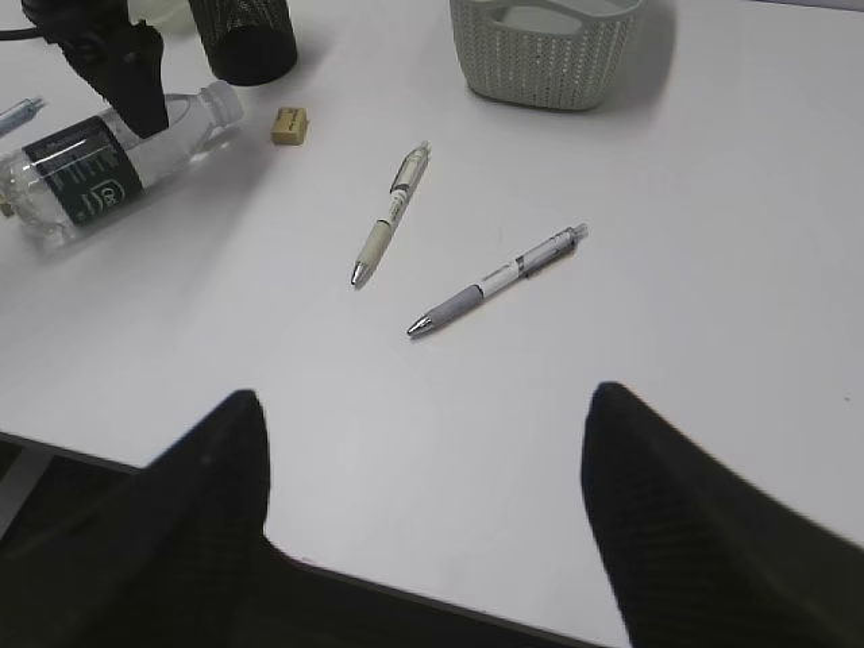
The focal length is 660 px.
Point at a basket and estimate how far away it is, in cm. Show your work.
Location: (529, 53)
Endpoints: (458, 55), (625, 55)
Size in pixels = 625 - 458 = 167 px
Physical size ~ 12.5 cm
Depth = focal length * physical size / size in pixels = 660 * 12.5 / 167 = 49.4 cm
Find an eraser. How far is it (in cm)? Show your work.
Location: (292, 122)
Endpoints: (273, 126), (307, 126)
Size in pixels = 307 - 273 = 34 px
Physical size ~ 2.5 cm
Depth = focal length * physical size / size in pixels = 660 * 2.5 / 34 = 48.5 cm
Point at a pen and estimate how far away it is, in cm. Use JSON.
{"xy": [562, 243], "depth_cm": 43.0}
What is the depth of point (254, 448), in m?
0.111
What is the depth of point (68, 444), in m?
0.365
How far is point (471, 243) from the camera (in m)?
0.443
